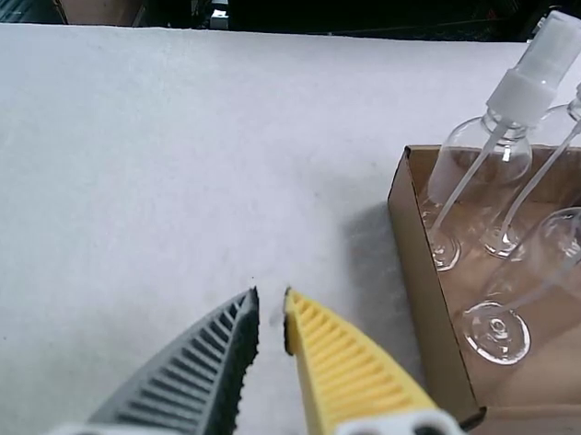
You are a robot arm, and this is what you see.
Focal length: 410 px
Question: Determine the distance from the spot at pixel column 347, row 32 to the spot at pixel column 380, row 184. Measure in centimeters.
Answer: ~39.4cm

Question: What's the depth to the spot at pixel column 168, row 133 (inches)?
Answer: ~13.1in

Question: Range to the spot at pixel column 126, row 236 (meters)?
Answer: ~0.272m

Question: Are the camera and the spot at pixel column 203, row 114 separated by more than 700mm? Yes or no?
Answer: No

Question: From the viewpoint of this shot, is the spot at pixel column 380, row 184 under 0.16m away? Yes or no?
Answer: No

